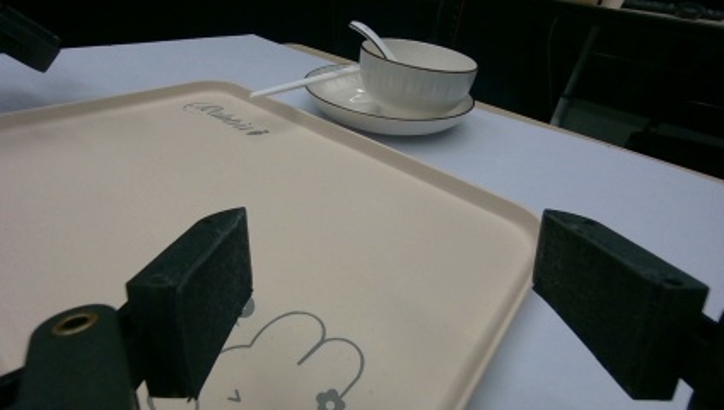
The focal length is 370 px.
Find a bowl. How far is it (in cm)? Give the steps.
Pixel: (419, 86)
Edge pixels: (361, 73), (472, 82)
Apparent span = sqrt((472 - 361)^2 + (82 - 73)^2) = 111 px
Actual span ≈ 10.3 cm
Depth = focal length * actual span / apparent span = 370 * 10.3 / 111 = 34.3 cm
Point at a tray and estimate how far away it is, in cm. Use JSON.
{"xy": [393, 250], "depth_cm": 22.6}
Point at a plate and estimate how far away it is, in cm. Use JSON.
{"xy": [376, 120], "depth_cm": 32.8}
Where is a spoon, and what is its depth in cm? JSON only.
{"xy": [356, 24], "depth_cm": 38.0}
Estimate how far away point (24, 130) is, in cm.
29.2
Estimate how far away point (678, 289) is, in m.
0.066
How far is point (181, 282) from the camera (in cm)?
6.2
